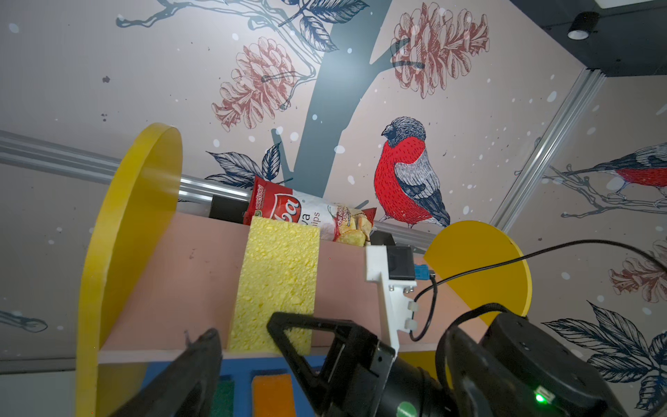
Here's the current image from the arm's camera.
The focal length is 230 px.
Would a rightward sideways sweep of the gripper, in the camera's view, be the direction that could clip the yellow sponge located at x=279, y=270? Format: JSON
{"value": "no"}
Which side border of the image, left or right, has more space between it and the pink top board located at x=184, y=296? Format: JSON
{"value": "right"}
